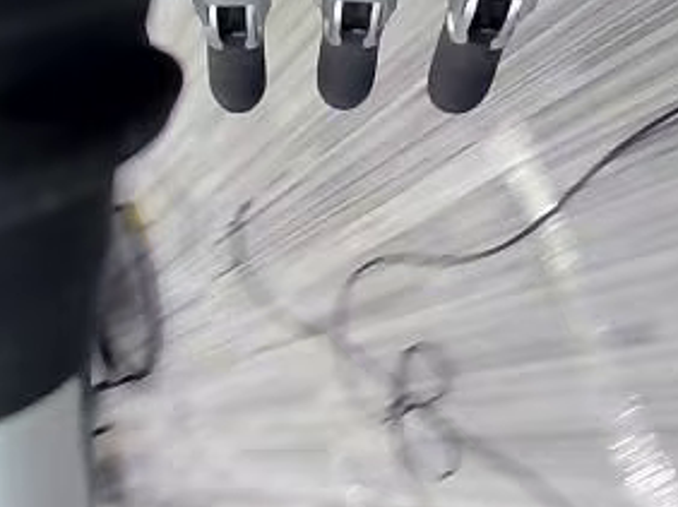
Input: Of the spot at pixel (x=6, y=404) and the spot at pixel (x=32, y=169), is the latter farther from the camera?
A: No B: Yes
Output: A
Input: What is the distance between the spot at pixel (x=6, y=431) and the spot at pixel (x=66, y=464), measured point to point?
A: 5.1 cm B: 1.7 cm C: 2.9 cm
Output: B
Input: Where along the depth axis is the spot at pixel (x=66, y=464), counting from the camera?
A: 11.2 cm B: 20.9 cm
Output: A
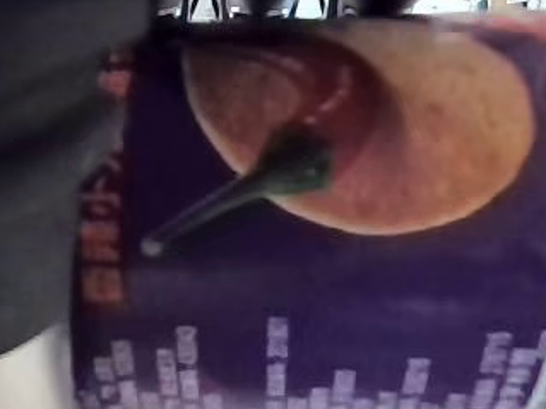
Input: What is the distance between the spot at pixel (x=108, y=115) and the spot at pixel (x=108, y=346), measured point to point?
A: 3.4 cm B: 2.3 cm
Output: A
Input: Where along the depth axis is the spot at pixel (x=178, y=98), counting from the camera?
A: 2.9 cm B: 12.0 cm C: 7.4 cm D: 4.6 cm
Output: C
